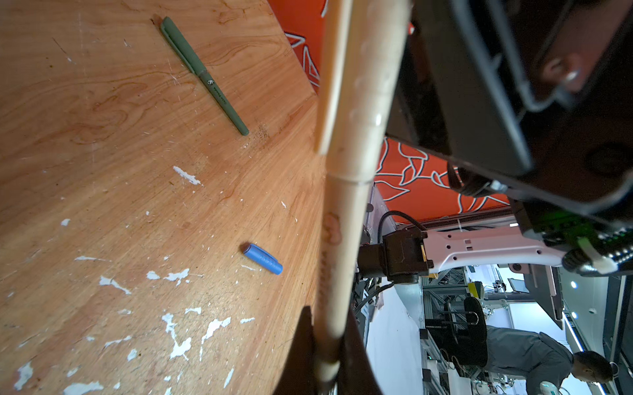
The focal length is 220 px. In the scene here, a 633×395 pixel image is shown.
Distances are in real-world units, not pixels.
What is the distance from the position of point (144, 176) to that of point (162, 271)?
0.261 ft

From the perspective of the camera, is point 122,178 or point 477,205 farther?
point 477,205

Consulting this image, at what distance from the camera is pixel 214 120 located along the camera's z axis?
271mm

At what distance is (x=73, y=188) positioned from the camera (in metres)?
0.158

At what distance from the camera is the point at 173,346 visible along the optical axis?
183mm

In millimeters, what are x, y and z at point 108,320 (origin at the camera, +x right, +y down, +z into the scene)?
(-151, 86, 157)

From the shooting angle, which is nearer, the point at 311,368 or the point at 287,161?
the point at 311,368

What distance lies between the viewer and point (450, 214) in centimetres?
72.1

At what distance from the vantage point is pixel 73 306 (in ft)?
0.476

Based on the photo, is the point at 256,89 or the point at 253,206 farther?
the point at 256,89

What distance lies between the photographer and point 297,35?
1.772 feet

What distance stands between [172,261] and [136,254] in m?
0.027

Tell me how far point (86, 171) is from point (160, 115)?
0.259 feet

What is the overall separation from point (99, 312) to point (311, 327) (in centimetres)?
17.2

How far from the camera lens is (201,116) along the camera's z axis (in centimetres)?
25.7

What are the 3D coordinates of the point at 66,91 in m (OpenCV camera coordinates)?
(-0.193, -0.069, 0.167)

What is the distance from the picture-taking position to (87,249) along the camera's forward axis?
157 millimetres
